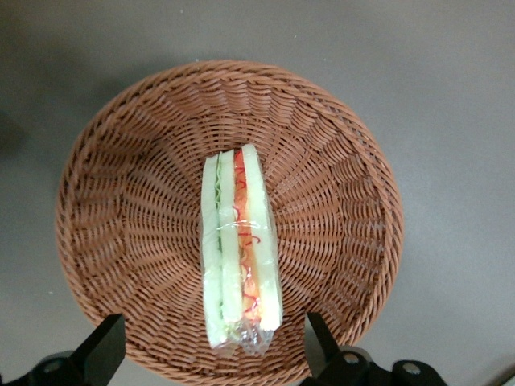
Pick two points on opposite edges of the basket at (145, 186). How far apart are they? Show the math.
Actual span: about 29.1 cm
Edges: (55, 223), (402, 223)
Span in pixels = 402 - 55 = 347 px
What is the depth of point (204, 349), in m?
0.310
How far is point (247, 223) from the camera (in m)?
0.226
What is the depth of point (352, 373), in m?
0.095
